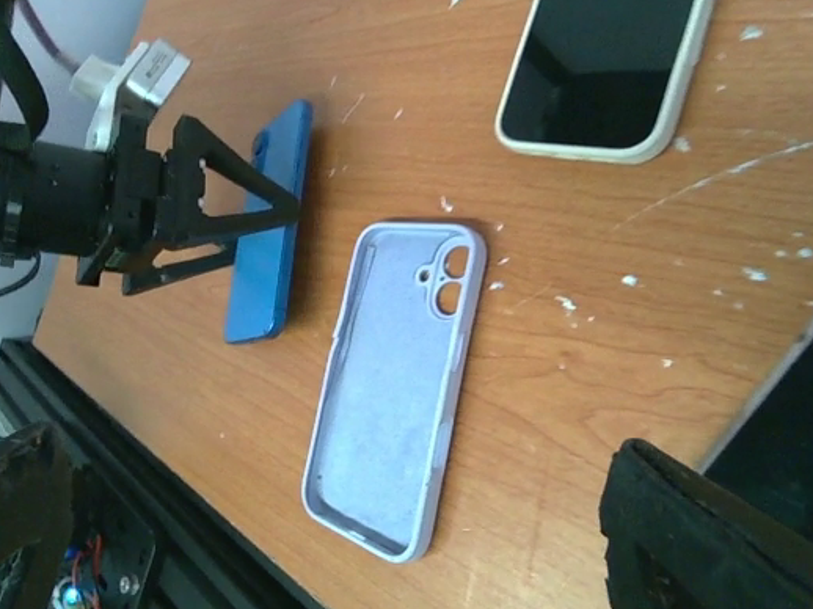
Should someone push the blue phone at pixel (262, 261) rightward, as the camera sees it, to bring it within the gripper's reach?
yes
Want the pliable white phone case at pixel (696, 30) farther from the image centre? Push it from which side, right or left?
left
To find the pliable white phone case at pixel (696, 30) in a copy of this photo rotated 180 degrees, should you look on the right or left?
left
